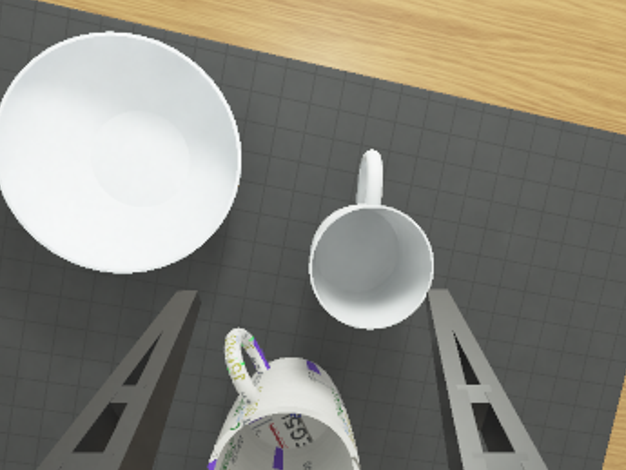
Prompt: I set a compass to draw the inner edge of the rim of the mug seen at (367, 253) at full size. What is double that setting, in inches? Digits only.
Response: 2.9

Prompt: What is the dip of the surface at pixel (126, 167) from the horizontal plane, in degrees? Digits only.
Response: 0

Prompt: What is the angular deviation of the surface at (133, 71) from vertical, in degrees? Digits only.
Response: 55

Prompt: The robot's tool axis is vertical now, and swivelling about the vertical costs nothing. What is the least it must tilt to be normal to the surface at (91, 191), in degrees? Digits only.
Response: 23

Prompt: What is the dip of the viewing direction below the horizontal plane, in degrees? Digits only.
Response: 85

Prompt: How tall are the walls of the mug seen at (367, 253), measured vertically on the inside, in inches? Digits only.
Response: 3.3

